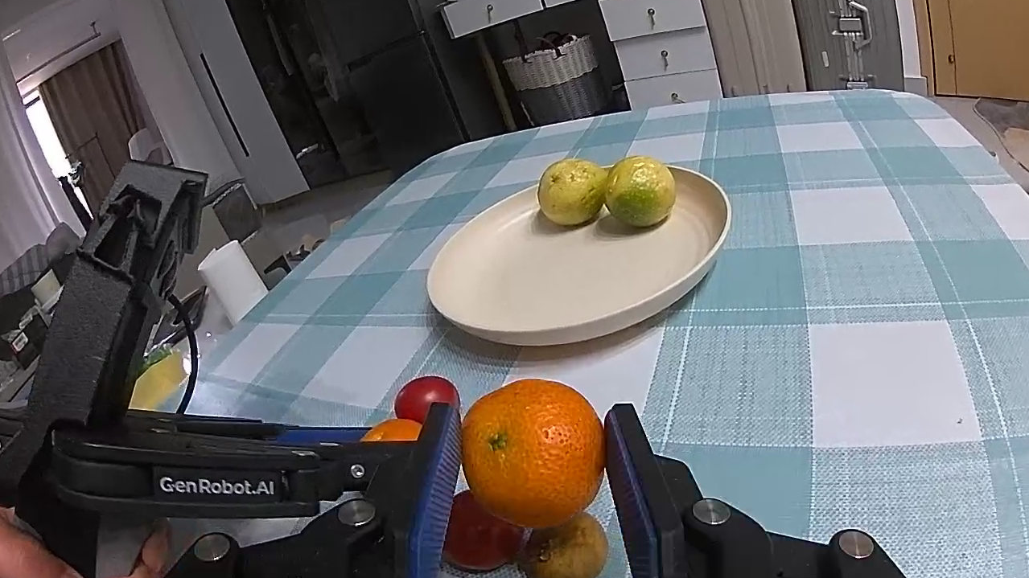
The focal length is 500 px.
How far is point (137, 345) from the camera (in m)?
0.122
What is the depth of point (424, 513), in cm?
8.0
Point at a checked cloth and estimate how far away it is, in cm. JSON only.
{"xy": [870, 387], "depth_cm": 17.1}
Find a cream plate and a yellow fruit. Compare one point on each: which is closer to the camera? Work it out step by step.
Cream plate: at (581, 299), depth ≈ 29.0 cm
Yellow fruit: at (570, 190), depth ≈ 33.8 cm
Depths: 29.0 < 33.8
Closer: cream plate
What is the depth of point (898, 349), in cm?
18.0
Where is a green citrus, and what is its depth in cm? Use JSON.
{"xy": [639, 190], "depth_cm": 30.2}
